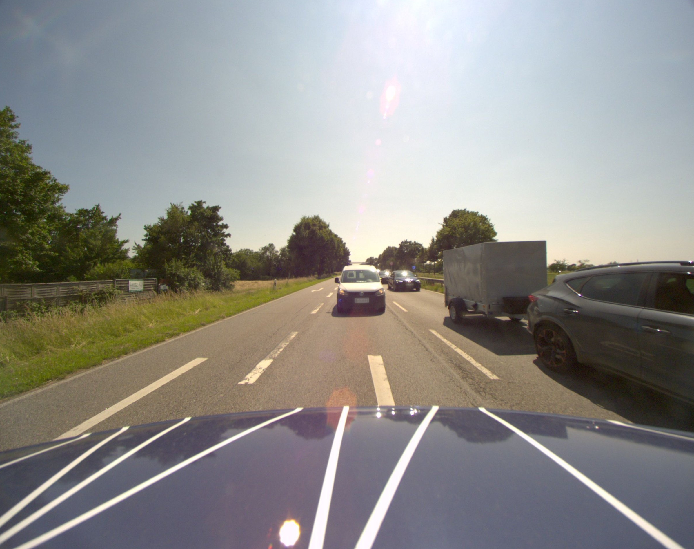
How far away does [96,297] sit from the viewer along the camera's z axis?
14.9 m

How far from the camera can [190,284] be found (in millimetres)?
22371

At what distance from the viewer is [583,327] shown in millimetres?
3209

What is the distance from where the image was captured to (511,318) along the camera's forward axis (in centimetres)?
459

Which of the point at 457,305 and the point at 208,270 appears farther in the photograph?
the point at 208,270

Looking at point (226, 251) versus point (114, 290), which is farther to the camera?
point (226, 251)

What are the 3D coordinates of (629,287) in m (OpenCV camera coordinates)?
(3.11, 0.15, 2.91)

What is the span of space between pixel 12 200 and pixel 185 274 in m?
14.3

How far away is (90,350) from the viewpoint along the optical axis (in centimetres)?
674

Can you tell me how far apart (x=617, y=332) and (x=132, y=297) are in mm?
22445

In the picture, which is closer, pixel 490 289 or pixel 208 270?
pixel 490 289

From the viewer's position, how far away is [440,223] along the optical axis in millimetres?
43919

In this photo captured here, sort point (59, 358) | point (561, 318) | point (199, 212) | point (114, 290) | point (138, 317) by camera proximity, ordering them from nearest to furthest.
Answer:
point (561, 318) → point (59, 358) → point (138, 317) → point (114, 290) → point (199, 212)

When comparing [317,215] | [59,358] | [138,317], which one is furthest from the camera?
[317,215]

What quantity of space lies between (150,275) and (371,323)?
26610 millimetres

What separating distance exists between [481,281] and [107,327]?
10.4 metres

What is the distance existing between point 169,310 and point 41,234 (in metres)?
5.75

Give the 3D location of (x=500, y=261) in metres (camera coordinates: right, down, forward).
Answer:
(3.71, -0.30, 6.37)

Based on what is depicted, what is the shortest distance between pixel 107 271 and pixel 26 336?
68.7 ft

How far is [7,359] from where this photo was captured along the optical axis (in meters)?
5.35

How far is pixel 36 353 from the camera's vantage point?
18.6 feet

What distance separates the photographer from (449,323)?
7574 millimetres

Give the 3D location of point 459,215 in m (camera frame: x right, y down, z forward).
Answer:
(20.28, -10.73, 47.77)
